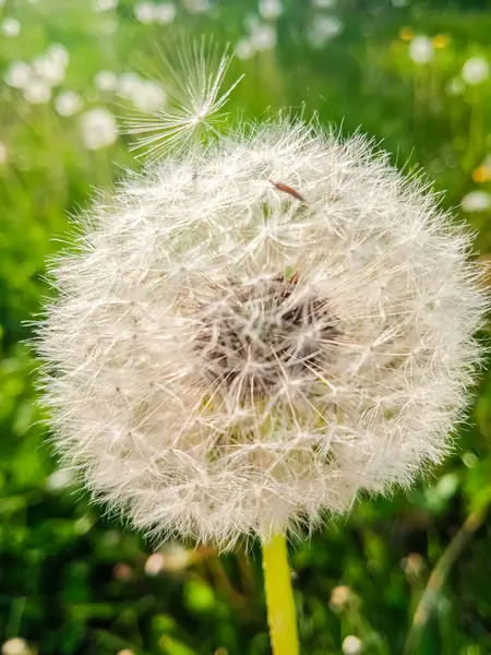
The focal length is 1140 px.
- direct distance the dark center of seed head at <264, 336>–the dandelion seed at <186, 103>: 1.3 inches
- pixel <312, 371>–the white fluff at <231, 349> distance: 0.3 inches
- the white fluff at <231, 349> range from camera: 4.2 inches
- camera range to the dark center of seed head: 4.1 inches
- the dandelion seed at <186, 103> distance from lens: 4.9 inches
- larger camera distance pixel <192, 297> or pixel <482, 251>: Pixel <482, 251>
